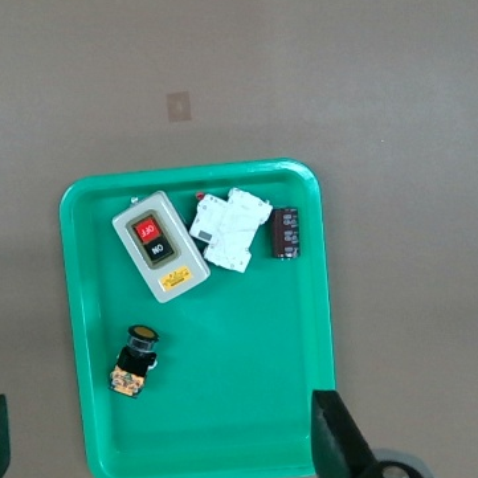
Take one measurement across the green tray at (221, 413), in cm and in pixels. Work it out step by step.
True size ≈ 26.4 cm
Edges: (73, 336), (330, 314)
Size in the image = √((330 − 73)² + (336 − 314)²) = 258 px
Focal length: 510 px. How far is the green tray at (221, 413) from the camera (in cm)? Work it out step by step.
Depth = focal length × true size / size in the image = 510 × 26.4 / 258 = 52.2 cm
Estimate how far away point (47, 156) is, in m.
0.54
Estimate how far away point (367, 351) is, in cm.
55.0
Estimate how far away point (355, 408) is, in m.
0.55
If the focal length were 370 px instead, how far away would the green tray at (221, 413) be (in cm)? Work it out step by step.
Depth = focal length × true size / size in the image = 370 × 26.4 / 258 = 37.9 cm
